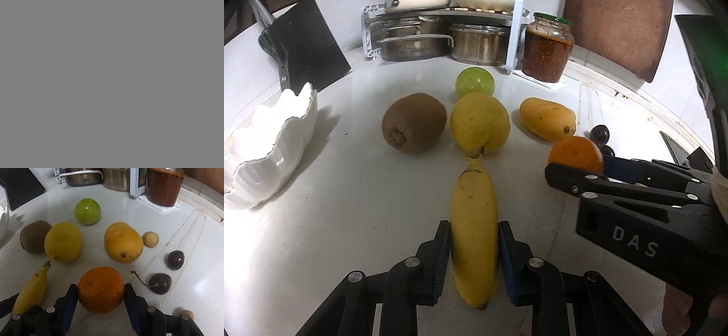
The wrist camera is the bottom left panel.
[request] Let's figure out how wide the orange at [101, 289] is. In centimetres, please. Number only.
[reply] 4.4
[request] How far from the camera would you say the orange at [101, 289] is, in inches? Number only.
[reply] 3.9
